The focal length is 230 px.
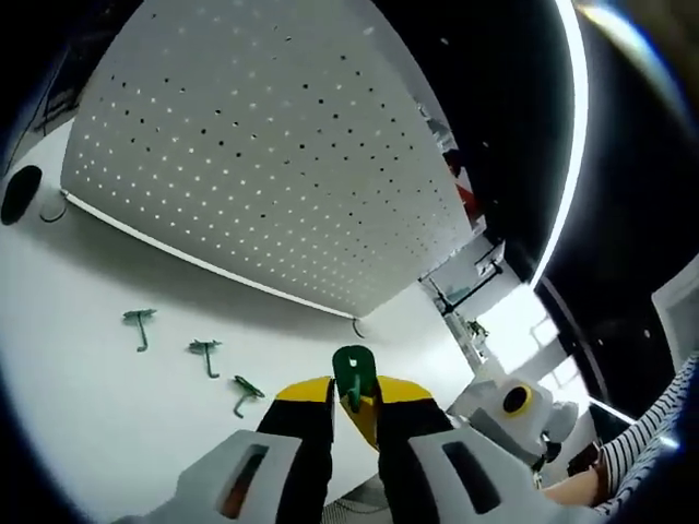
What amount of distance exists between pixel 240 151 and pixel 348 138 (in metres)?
0.13

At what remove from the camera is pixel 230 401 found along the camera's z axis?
0.21m

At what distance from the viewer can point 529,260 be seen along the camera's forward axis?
3862 millimetres

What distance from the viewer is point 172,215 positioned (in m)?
0.23

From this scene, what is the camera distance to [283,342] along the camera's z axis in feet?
1.16

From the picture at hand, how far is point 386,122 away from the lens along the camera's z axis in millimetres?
239

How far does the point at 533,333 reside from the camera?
3.91 metres

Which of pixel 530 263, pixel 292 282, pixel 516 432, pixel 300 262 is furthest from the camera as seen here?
pixel 530 263

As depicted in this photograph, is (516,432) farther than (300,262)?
No

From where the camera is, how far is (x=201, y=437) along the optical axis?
0.501 ft

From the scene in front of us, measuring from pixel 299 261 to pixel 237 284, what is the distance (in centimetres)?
11.3

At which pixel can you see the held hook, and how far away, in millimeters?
(352, 377), 120 millimeters

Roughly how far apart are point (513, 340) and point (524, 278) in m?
1.47

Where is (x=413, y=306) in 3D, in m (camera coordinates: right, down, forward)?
(0.348, 0.208, 1.257)

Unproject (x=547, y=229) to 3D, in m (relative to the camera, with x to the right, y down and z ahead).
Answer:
(3.223, -0.647, 2.737)

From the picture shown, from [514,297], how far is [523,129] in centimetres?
392.2

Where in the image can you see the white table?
(89,416)

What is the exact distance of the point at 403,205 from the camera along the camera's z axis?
1.170ft

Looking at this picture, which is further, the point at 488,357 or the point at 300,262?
the point at 488,357
